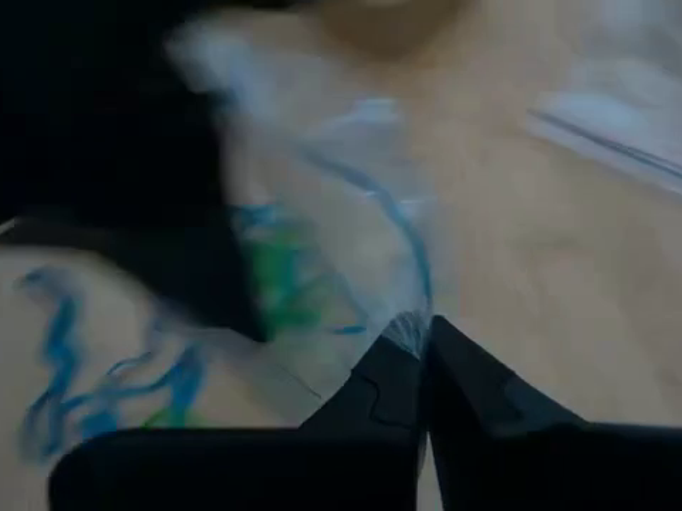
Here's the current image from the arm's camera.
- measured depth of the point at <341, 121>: 35.9 centimeters
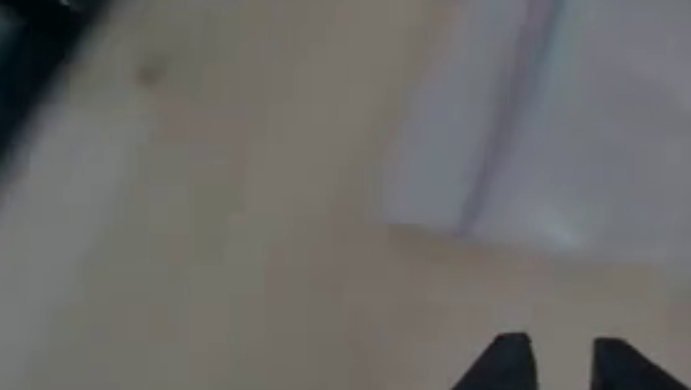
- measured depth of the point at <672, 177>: 17.9 centimeters
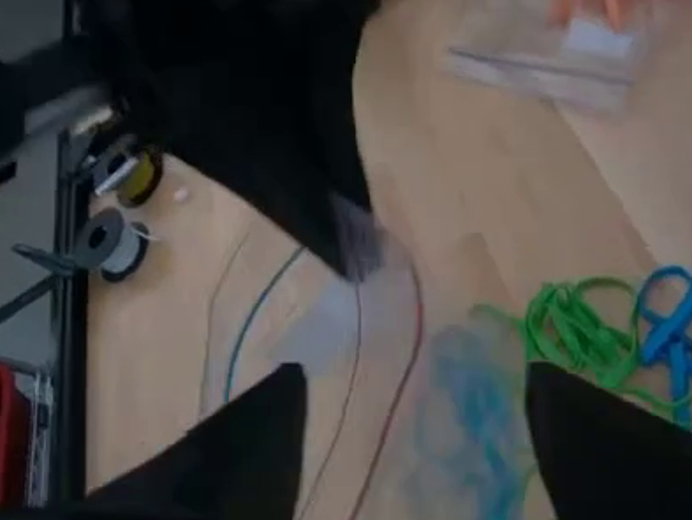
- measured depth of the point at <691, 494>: 5.8 centimeters
